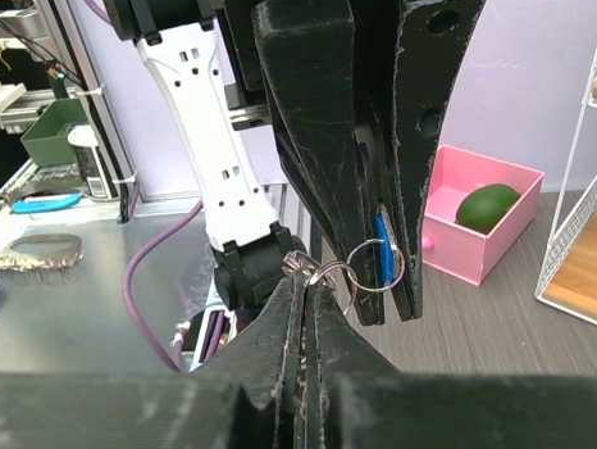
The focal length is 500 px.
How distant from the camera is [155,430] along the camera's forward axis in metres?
0.03

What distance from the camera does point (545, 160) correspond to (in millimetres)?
763

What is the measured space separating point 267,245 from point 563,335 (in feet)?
1.08

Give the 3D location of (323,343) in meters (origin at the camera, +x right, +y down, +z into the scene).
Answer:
(0.005, 0.022, 0.094)

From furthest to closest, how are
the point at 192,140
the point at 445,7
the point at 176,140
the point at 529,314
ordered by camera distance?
the point at 176,140, the point at 529,314, the point at 192,140, the point at 445,7

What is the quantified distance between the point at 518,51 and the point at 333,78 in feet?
2.14

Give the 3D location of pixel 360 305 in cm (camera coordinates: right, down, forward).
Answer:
(2.3, 3.0, 18.1)

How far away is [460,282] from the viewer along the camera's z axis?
0.60 metres

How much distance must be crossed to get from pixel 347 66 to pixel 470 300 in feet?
1.66

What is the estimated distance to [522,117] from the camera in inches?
28.65

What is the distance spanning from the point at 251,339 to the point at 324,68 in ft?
0.22

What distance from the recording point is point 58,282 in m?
0.70

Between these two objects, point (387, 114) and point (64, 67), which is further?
point (64, 67)

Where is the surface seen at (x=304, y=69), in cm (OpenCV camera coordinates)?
(0.1, -3.8, 12.3)

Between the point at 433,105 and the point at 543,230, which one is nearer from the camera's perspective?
the point at 433,105

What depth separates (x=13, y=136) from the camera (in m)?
1.25

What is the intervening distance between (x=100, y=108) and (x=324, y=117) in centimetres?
68.2

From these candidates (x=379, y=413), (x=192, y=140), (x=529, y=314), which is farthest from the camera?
(x=529, y=314)

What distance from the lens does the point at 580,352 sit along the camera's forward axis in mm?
501

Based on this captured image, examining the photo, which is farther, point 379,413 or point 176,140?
point 176,140

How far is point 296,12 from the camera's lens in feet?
0.37

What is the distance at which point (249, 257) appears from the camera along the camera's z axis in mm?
470

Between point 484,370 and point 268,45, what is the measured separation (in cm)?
47.1
